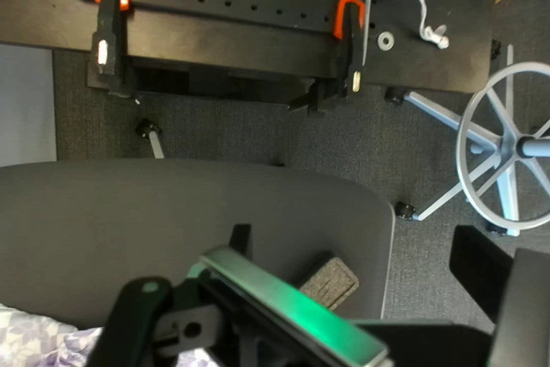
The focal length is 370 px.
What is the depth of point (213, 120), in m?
1.153
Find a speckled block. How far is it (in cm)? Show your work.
Location: (334, 281)
Opposite edges: (310, 265), (343, 301)
Size in pixels = √((343 - 310)² + (301 - 265)²) = 49 px
Physical size ≈ 5.7 cm
Distance = focal length · physical size / size in pixels = 370 · 5.7 / 49 = 43.0 cm
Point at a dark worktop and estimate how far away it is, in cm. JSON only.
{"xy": [240, 35], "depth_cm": 38.3}
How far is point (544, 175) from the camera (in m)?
1.190
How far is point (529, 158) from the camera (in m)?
1.158
